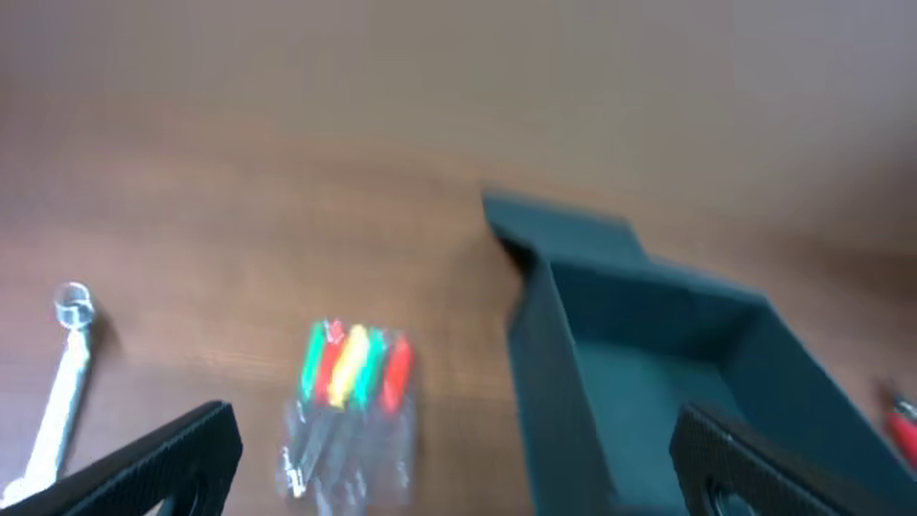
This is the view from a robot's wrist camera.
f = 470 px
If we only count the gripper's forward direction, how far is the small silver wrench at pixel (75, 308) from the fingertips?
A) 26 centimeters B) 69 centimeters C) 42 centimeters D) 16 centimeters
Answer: D
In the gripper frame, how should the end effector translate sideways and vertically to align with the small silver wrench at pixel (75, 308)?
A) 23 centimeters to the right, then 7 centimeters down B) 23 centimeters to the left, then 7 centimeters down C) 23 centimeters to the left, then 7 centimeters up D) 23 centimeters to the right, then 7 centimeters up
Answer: B
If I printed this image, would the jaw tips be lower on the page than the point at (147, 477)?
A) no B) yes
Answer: A
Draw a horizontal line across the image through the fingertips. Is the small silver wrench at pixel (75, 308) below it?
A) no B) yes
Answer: A
